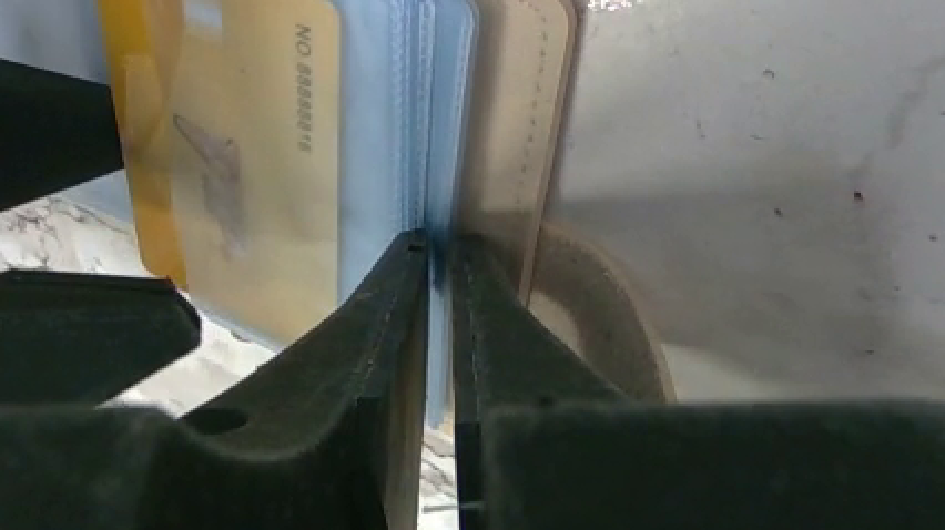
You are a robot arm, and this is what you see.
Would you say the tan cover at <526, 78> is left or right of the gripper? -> right
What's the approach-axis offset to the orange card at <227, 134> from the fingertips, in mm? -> 22 mm
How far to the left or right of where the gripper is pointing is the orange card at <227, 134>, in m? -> 0.040 m left
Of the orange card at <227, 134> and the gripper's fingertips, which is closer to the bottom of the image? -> the gripper's fingertips
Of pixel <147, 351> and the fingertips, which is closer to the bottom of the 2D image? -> pixel <147, 351>
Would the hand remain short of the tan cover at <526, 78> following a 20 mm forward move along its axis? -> no
